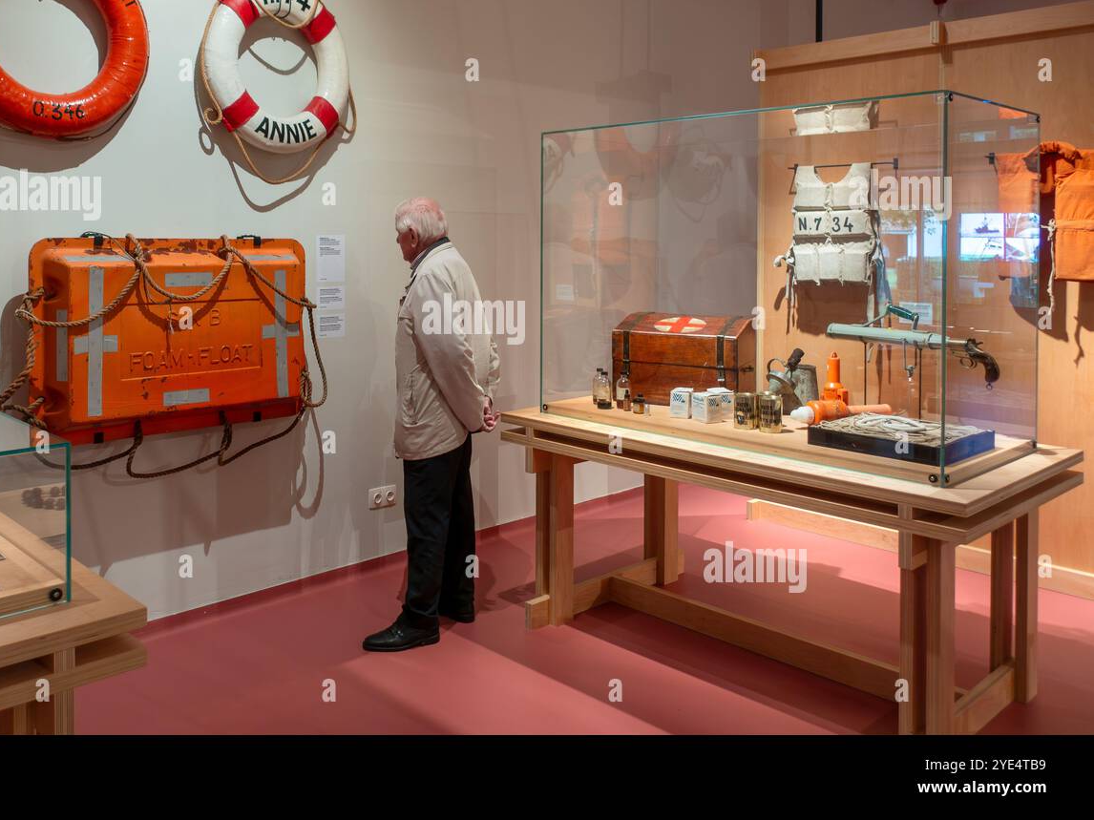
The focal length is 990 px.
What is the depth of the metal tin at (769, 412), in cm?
310.7
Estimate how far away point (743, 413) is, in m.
3.182
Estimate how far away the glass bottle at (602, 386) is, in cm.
363.7
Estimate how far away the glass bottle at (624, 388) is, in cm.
358.6
